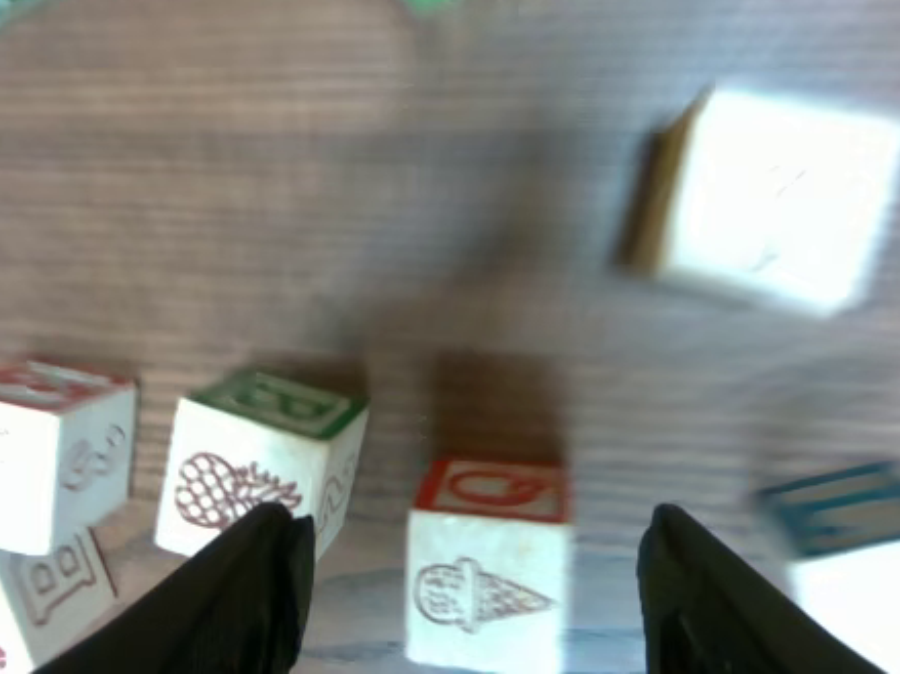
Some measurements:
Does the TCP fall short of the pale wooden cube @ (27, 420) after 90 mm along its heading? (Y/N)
N
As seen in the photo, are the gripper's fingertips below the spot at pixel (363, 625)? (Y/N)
N
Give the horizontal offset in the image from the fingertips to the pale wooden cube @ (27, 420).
left: 86 mm
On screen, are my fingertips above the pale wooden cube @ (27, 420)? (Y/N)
N
